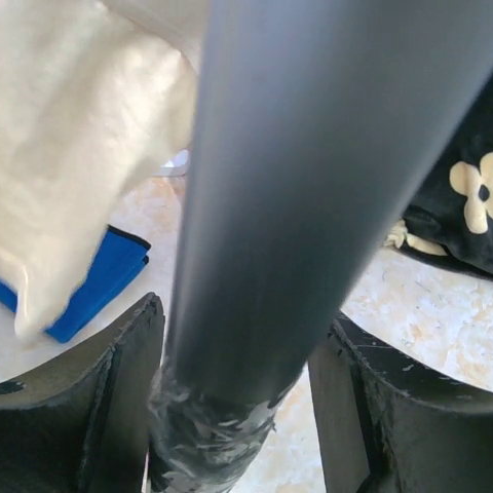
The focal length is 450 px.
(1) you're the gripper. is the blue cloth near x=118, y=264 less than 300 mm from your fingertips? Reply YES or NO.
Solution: NO
